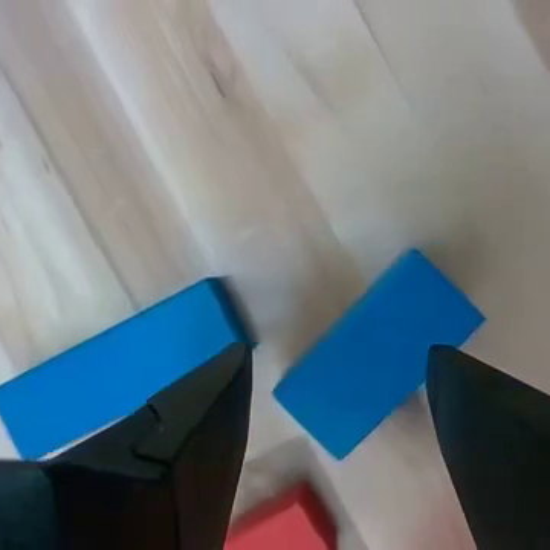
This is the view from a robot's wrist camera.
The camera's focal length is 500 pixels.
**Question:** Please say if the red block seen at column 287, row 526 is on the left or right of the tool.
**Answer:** Looks like left.

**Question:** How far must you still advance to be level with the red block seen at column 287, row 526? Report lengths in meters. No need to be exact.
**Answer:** Close to 0.03 m.

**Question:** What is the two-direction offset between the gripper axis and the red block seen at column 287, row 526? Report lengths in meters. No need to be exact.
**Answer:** Move the gripper 0.01 m to the left and 0.08 m down.

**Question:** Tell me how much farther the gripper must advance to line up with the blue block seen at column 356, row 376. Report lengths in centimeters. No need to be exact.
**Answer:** Around 3 cm to go.

